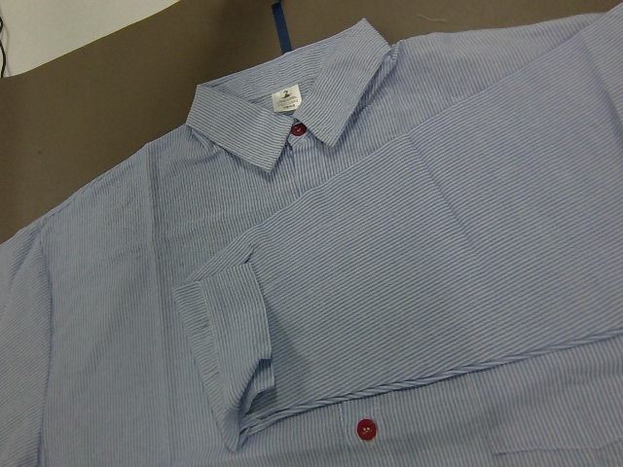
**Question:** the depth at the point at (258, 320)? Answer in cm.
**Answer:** Roughly 33.5 centimetres.

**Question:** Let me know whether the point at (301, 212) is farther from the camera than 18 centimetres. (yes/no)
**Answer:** Yes.

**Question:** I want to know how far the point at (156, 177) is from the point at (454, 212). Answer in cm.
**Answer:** About 26.3 centimetres, straight-line.

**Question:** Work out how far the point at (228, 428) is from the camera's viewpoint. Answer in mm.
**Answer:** I'd estimate 310 millimetres.

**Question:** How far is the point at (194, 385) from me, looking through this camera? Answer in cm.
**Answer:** Close to 34.4 centimetres.

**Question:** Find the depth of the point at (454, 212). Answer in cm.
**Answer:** I'd estimate 32.8 centimetres.

